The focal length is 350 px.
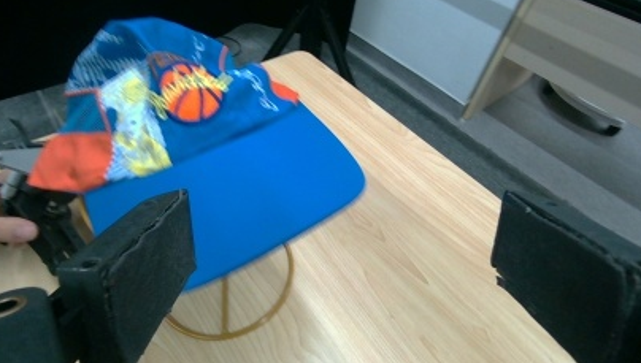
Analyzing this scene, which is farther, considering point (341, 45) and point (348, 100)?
point (341, 45)

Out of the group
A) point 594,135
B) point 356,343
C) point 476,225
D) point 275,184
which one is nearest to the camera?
point 275,184

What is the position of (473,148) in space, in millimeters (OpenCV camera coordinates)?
(646, -141, 1467)

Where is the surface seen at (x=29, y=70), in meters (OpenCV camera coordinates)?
(-1.075, -0.410, 1.243)

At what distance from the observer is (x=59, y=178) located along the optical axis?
218mm

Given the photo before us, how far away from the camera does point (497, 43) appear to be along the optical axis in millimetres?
1300

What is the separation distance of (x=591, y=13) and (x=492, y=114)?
57.3 cm

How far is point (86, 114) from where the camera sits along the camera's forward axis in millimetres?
212

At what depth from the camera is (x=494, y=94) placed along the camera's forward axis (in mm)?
1590

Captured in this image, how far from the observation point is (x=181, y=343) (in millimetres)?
341

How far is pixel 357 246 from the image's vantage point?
0.432 metres

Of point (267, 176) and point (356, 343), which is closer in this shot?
point (267, 176)

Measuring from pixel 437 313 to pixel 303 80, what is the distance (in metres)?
0.456

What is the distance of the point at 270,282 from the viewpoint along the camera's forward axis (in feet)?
1.283

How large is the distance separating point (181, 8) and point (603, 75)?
1629mm

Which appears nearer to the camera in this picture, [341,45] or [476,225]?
[476,225]

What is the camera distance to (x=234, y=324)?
0.358 m

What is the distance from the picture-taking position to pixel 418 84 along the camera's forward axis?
1636 mm

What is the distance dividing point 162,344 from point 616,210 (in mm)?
1611

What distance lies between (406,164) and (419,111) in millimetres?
1142

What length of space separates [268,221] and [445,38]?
4.992 feet

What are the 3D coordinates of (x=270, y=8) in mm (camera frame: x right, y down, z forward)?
(-265, -916, 1814)

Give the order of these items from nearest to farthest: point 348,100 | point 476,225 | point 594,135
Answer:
point 476,225, point 348,100, point 594,135
